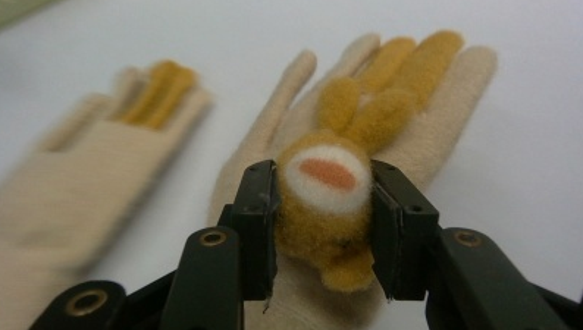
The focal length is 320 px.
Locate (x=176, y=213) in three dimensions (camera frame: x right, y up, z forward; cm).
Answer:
(-6.4, -2.7, 17.9)

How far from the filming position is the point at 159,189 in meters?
0.188

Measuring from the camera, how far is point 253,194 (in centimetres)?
8.4

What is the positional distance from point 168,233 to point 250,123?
0.084 meters

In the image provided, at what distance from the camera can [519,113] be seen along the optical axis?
20.0cm

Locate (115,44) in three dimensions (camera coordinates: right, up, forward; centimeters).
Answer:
(-14.9, 10.2, 27.0)

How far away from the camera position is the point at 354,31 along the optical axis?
25.8cm

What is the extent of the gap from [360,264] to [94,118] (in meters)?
0.191

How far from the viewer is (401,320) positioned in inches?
5.53

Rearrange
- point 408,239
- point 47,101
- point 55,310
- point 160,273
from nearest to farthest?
1. point 55,310
2. point 408,239
3. point 160,273
4. point 47,101

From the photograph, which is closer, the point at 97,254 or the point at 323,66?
the point at 97,254

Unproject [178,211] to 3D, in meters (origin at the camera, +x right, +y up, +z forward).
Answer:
(-0.064, -0.026, 0.179)

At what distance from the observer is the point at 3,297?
0.142 meters

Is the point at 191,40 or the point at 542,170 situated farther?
the point at 191,40

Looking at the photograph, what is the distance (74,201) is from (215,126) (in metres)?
0.090

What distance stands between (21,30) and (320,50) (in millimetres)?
276

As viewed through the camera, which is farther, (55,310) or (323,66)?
(323,66)

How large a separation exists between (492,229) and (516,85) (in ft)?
0.370

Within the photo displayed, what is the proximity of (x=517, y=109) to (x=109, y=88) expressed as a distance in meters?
0.285

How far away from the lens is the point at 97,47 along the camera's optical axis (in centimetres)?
27.0

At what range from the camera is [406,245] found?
0.244ft

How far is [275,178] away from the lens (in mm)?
100

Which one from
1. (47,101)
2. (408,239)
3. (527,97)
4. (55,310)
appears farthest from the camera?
(47,101)
